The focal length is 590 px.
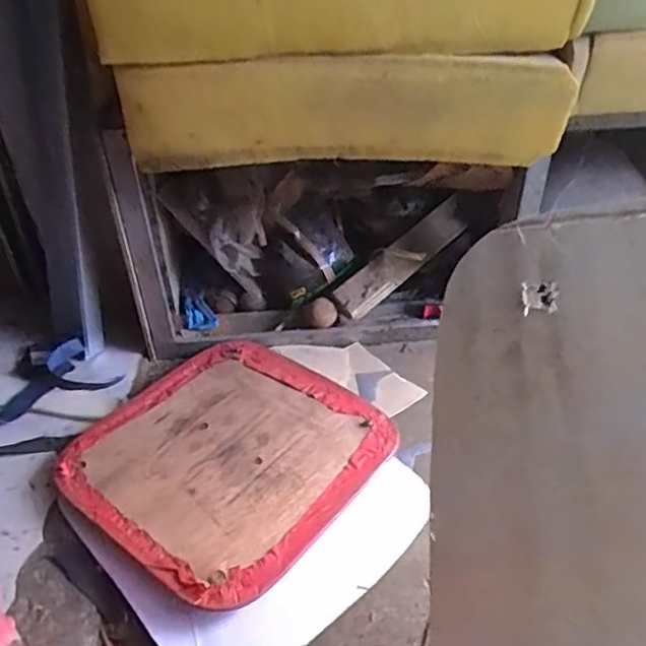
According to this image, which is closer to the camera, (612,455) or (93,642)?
(612,455)

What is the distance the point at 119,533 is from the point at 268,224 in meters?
0.53

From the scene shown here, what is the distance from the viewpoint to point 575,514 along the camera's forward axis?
255 millimetres

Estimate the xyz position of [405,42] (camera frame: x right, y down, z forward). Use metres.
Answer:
(0.099, -0.334, 0.706)

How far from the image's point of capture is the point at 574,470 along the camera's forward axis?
0.859ft

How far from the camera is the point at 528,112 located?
74.3 cm

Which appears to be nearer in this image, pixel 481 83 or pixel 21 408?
pixel 481 83

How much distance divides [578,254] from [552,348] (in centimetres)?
5.1

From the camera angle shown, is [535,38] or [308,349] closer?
[535,38]

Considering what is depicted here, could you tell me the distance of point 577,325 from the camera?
0.931ft

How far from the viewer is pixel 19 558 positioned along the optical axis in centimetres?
68.5

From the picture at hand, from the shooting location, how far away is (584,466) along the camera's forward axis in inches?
10.27

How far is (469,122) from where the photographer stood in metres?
0.75

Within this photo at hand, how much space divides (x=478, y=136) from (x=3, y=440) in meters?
0.74

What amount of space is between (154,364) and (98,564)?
1.108ft

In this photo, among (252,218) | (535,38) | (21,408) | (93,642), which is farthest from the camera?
(252,218)

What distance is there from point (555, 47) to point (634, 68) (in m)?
0.11

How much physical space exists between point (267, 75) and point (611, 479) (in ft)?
1.95

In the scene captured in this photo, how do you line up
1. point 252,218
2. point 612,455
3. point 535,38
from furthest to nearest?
point 252,218, point 535,38, point 612,455

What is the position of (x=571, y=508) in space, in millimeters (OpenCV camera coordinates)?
(107, 80, 257)

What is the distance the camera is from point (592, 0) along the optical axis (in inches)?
26.85

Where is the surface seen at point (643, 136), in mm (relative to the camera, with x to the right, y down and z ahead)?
(468, -272, 867)

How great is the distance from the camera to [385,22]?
2.291ft
